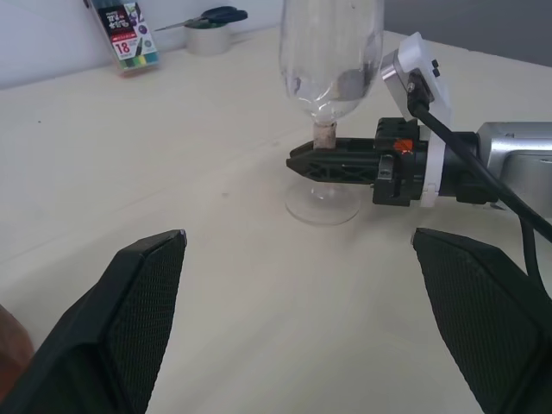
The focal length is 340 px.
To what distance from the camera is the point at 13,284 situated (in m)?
0.24

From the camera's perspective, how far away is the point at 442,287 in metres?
0.09

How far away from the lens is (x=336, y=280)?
247mm

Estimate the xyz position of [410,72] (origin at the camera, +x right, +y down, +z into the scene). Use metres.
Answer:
(0.081, -0.083, 0.204)

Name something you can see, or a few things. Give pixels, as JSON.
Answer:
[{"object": "glass", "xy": [332, 51]}]

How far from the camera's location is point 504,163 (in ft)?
0.67

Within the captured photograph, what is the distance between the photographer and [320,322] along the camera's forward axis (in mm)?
221

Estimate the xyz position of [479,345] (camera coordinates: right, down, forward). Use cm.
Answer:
(4.3, 2.9, 7.1)

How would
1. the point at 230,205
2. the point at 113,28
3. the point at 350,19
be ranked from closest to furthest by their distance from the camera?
1. the point at 350,19
2. the point at 230,205
3. the point at 113,28

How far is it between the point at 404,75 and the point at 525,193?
10.2 centimetres

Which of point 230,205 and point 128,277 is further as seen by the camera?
point 230,205

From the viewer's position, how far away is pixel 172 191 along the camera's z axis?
12.69 inches

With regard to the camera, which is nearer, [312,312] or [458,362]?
[458,362]

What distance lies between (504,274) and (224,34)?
2.136ft

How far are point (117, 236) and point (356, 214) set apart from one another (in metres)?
0.20

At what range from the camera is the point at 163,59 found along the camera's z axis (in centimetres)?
61.7

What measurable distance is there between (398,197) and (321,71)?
0.323ft

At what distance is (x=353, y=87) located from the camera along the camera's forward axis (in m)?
0.20
